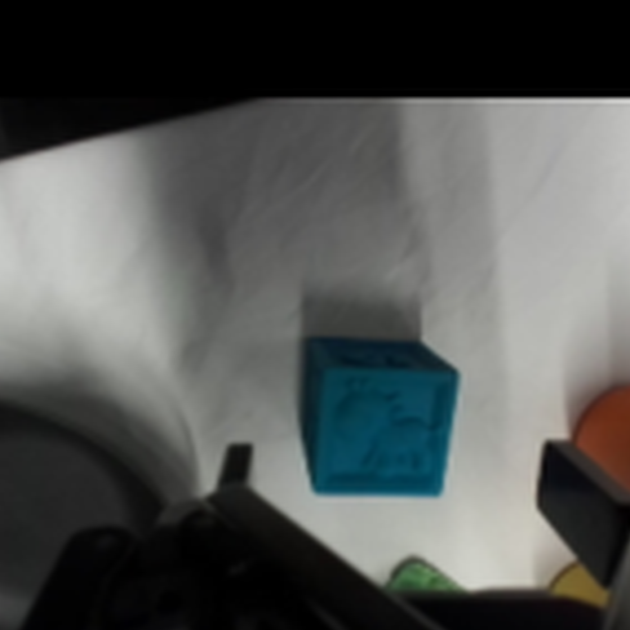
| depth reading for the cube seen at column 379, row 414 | 0.214m |
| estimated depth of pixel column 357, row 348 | 0.244m |
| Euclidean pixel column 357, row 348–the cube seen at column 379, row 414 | 0.039m |
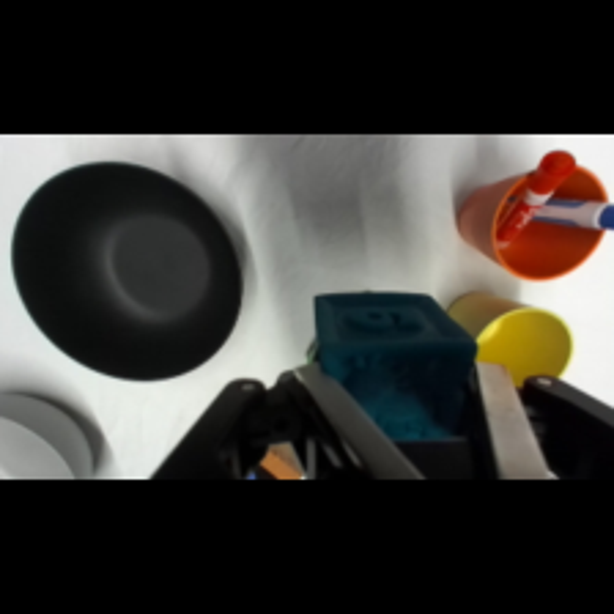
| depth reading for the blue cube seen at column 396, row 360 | 0.108m |
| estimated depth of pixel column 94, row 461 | 0.380m |
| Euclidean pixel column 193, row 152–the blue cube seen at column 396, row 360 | 0.269m |
